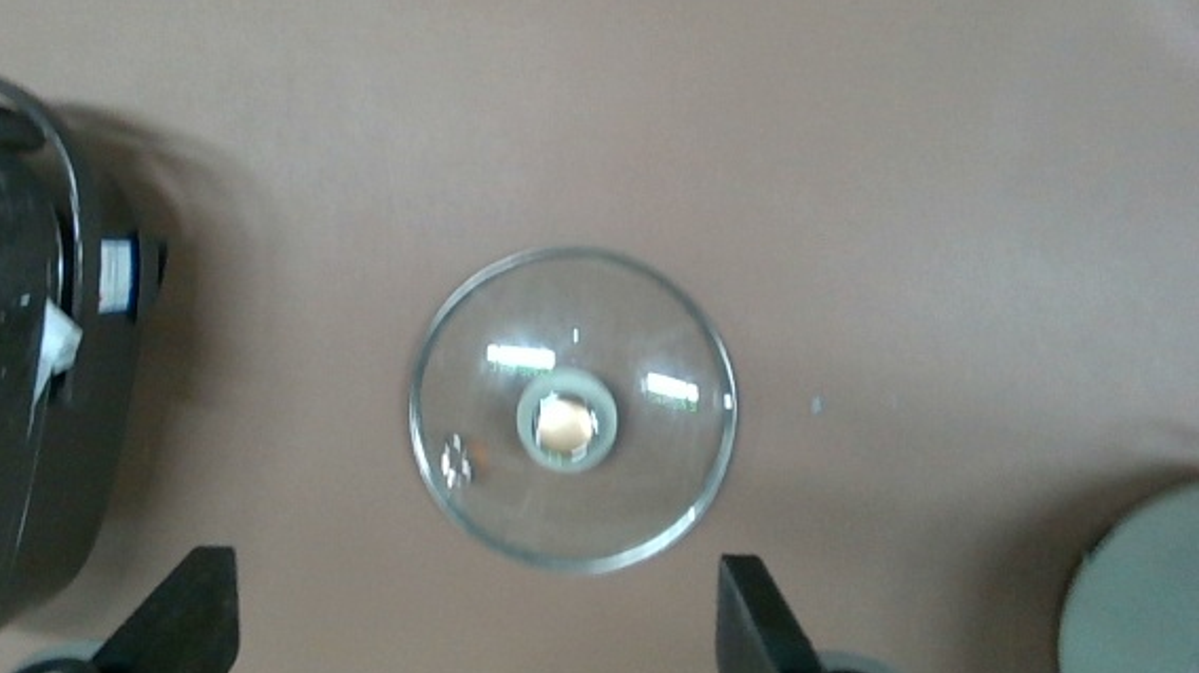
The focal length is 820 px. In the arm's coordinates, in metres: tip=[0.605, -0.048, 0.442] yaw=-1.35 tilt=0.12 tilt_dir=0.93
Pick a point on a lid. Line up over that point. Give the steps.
Lid: pixel (573, 391)
Where the gripper would land: (564, 374)
Gap right in the picture ≈ 0.007 m
Gap up in the picture ≈ -0.012 m
Picture right, in the arm's axes = (cos(yaw), sin(yaw)) = (cos(-1.35), sin(-1.35)) = (0.219, -0.976)
Picture up, in the arm's axes = (-sin(yaw), cos(yaw)) = (0.976, 0.219)
Move = gap right × picture right + gap up × picture up = 0.007 × (0.219, -0.976) + (-0.012) × (0.976, 0.219) = (-0.010, -0.009) m
Goal = tip + move = (0.605, -0.048) + (-0.010, -0.009) = (0.595, -0.057) m
Distance to move = √((-0.010)² + (-0.009)²) = 0.013 m
Lined up to begin with (within 0.02 m)? 0.013 < 0.02, so yes
